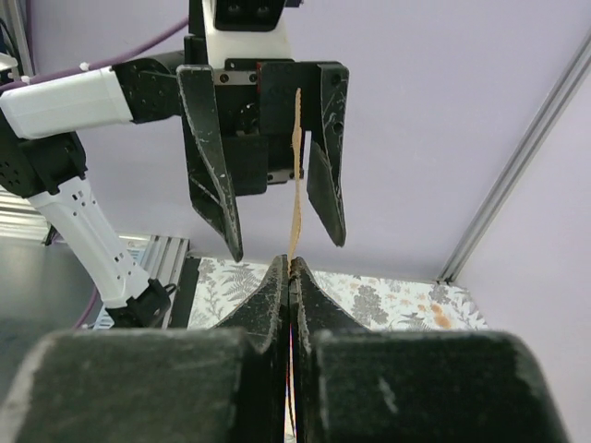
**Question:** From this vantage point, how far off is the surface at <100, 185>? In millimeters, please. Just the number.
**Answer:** 798

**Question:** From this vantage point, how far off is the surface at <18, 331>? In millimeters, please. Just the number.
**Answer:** 623

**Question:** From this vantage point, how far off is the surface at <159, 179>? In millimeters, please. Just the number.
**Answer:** 799

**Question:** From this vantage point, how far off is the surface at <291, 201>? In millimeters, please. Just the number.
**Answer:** 859

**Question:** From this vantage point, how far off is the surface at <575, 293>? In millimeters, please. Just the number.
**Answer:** 673

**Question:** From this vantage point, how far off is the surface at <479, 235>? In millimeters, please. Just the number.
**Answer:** 936

